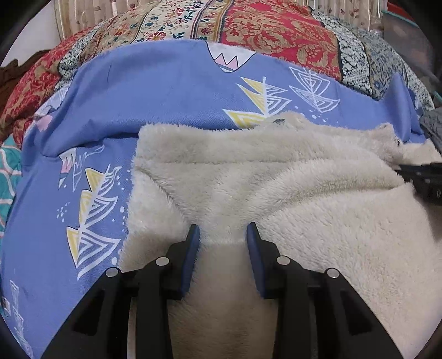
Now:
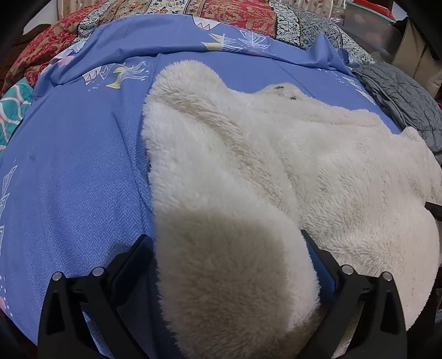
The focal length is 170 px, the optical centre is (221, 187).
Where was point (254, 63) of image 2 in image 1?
hidden
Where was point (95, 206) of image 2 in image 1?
out of view
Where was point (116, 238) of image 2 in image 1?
out of view
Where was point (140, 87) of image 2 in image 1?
hidden
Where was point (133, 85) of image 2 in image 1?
hidden
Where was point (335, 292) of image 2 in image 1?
on the gripper
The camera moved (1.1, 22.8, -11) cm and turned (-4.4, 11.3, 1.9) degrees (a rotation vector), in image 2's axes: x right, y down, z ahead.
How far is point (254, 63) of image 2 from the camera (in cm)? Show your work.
In image 1: hidden, so can't triangulate
Estimated depth ≈ 27.4 cm
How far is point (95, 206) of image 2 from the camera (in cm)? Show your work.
In image 1: out of view, so can't triangulate
Estimated depth ≈ 10.7 cm
